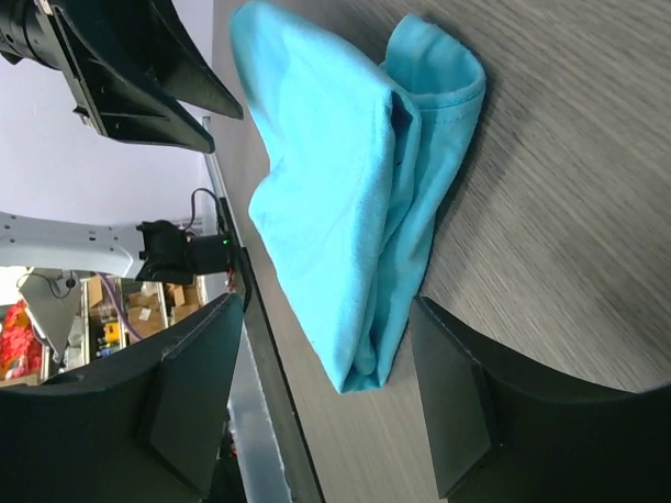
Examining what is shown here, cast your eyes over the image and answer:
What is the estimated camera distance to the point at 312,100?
248 millimetres

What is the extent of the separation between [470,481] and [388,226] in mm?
132

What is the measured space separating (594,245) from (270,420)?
569 millimetres

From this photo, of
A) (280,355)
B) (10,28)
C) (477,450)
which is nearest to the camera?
(477,450)

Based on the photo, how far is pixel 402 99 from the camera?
160 mm

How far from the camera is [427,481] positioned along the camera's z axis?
0.825ft

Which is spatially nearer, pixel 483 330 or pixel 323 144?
pixel 483 330

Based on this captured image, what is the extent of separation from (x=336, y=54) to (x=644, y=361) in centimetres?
17.1

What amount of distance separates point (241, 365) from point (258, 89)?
0.489 meters

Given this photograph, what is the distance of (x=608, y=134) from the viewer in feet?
0.429

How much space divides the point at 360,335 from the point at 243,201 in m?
0.408

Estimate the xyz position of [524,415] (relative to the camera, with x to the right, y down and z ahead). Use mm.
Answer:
(27, 23, 60)

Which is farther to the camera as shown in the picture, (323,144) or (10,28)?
(10,28)

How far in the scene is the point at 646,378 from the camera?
13.0 centimetres

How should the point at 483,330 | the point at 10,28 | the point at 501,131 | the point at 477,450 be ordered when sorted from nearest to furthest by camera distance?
the point at 477,450
the point at 501,131
the point at 483,330
the point at 10,28

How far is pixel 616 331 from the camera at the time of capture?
0.137m

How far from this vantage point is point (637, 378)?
0.132 metres

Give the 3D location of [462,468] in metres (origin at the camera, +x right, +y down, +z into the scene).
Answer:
(0.026, 0.045, 0.088)

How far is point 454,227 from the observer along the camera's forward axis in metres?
0.202

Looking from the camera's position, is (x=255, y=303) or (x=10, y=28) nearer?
(x=10, y=28)

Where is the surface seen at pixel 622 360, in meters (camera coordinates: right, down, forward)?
(0.091, 0.035, 0.136)

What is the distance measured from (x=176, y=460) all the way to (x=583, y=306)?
13.3 centimetres

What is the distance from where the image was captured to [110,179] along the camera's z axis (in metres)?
0.863
